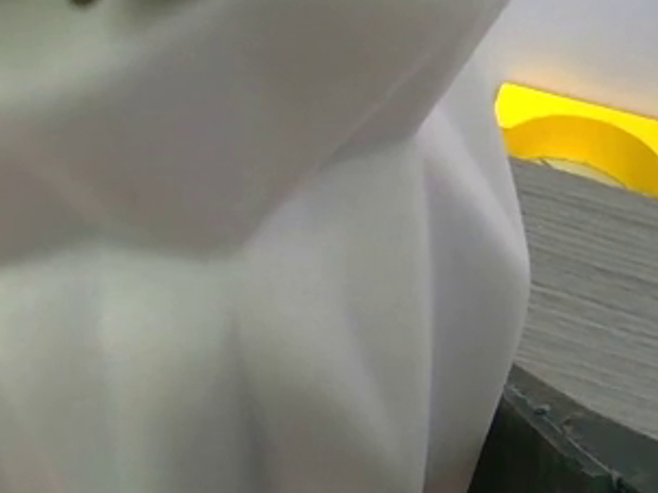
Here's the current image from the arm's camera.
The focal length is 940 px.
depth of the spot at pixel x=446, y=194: 8.1 cm
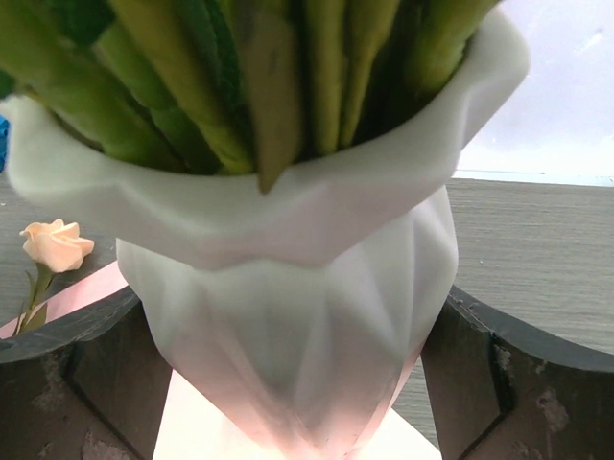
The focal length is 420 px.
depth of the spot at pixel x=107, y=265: 32.8 cm
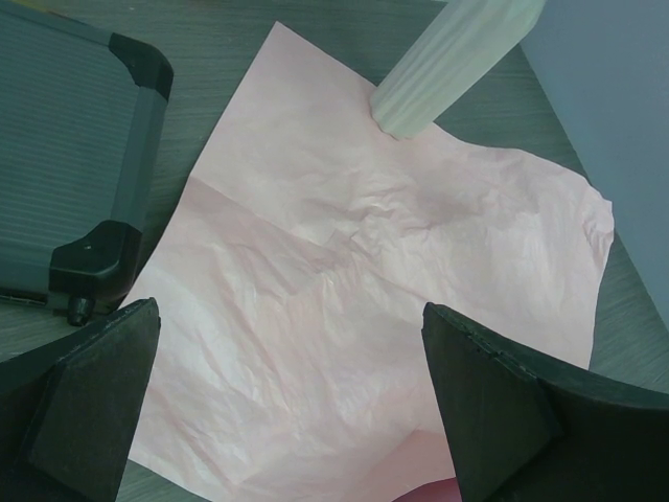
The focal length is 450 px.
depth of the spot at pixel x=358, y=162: 54.9 cm
